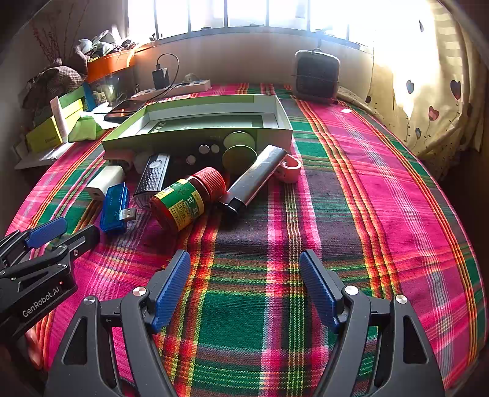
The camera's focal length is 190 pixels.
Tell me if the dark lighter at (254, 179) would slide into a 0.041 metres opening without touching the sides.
yes
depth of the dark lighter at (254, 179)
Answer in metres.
0.153 metres
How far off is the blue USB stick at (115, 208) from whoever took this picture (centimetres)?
13.8 centimetres
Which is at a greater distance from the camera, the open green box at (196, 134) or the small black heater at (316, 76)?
the small black heater
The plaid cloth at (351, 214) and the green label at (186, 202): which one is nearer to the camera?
the green label
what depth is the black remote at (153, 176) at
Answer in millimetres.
153 millimetres
